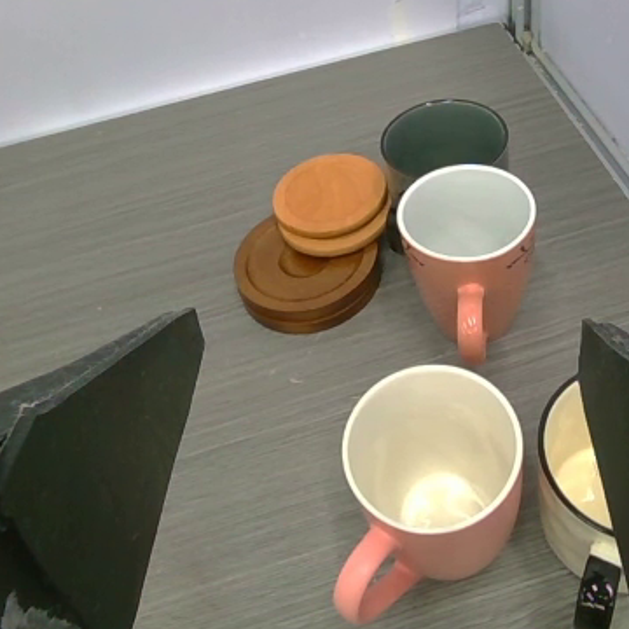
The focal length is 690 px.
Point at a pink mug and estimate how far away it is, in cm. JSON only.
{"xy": [432, 449], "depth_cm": 36.7}
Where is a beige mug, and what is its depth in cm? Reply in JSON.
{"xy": [575, 516], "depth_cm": 29.3}
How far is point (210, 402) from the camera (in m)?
0.456
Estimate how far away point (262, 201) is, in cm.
58.9
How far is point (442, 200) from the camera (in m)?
0.437
